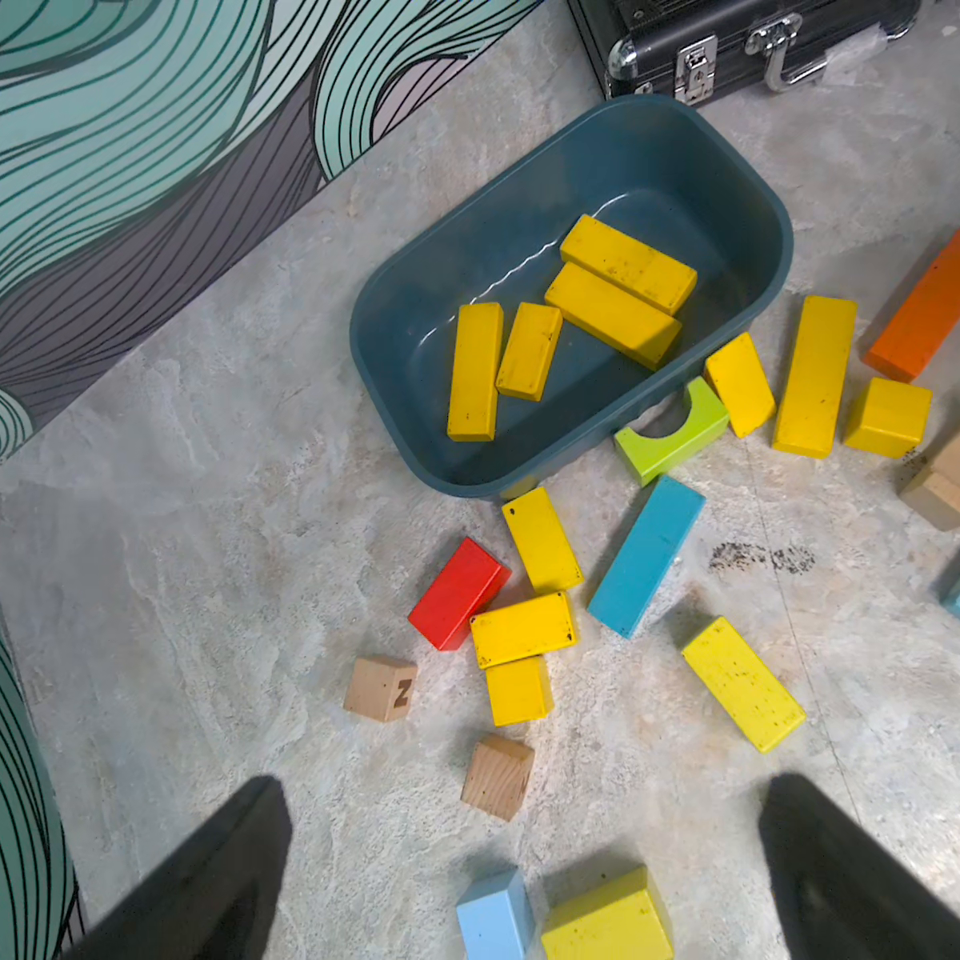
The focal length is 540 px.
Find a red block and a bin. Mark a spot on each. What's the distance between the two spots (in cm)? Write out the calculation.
Red block: pixel (456, 591), depth: about 31.5 cm
Bin: pixel (513, 216), depth: about 35.5 cm
Offset across the image: about 22.7 cm
Depth offset = 35.5 - 31.5 = 4.0 cm
Total distance = sqrt(offset across the image^2 + depth offset^2) = sqrt(22.7^2 + 4.0^2) = 23.0 cm
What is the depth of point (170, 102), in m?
0.377
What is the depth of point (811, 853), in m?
0.080
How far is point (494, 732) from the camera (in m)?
0.319
